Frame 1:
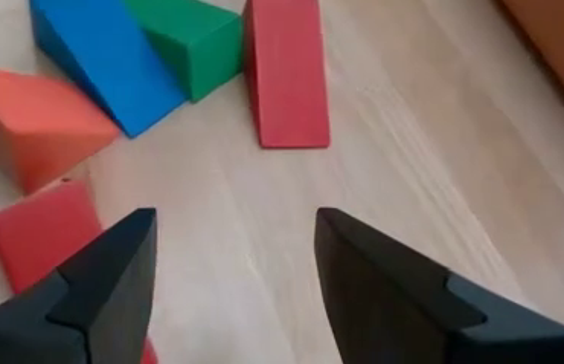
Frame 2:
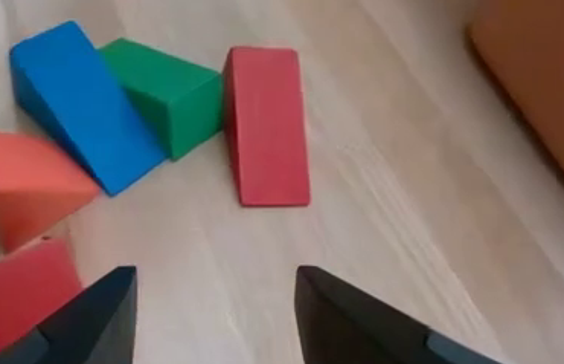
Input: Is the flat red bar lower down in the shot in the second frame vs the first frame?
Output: Yes
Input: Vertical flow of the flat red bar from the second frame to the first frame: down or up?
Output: Up
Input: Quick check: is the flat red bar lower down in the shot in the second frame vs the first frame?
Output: Yes
